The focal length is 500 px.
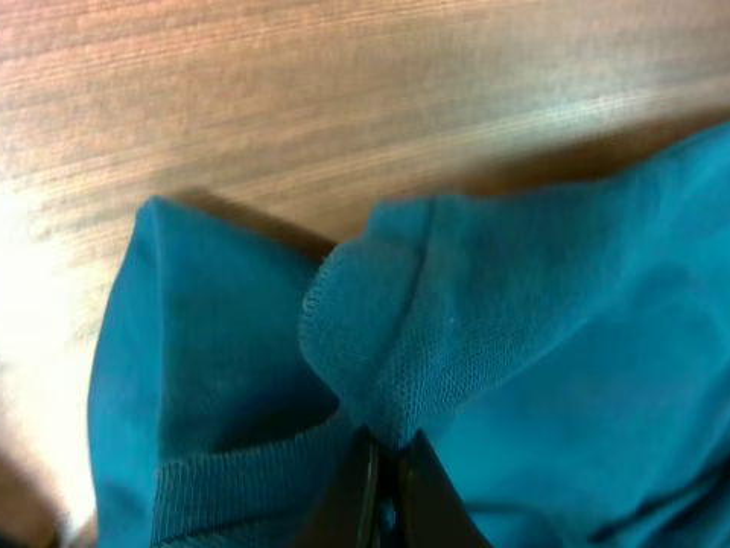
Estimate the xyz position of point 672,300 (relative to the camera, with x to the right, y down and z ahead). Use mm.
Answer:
(185, 16, 284)

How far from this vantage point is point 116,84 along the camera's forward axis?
7.80 inches

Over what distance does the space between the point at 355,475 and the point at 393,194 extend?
17.7cm

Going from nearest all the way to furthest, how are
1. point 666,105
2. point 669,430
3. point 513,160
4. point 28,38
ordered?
point 28,38, point 513,160, point 666,105, point 669,430

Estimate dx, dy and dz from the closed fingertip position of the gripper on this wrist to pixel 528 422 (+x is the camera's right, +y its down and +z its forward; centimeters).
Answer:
(8.3, 4.5, 16.4)

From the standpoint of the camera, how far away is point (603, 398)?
279mm

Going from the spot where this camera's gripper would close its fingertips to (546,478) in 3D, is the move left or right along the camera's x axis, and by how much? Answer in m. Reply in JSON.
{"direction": "right", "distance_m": 0.097}

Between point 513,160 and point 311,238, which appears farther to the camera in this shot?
point 513,160

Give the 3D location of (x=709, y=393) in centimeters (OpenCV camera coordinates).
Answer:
(22.2, 7.7, 30.3)

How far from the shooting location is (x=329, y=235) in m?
0.230

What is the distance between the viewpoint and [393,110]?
229 mm

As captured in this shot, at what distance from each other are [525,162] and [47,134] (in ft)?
0.697

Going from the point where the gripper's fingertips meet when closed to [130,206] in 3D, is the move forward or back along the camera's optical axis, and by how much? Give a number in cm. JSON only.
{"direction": "forward", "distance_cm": 11.1}

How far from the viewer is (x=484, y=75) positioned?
238 mm

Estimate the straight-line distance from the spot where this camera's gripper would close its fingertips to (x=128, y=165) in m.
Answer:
0.167

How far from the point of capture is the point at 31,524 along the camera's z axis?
0.215 meters

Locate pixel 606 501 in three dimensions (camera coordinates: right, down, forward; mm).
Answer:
(144, 136, 285)

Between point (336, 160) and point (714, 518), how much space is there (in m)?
0.332

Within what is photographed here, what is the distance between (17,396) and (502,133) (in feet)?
0.806

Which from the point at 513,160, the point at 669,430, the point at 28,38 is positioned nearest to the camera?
the point at 28,38

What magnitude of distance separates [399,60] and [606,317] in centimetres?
18.1

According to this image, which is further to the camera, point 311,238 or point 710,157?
point 710,157

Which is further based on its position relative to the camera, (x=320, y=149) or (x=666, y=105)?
(x=666, y=105)

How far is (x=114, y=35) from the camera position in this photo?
0.641 ft

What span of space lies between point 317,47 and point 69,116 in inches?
4.03

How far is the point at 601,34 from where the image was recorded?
0.252 m

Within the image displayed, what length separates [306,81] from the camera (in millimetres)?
217
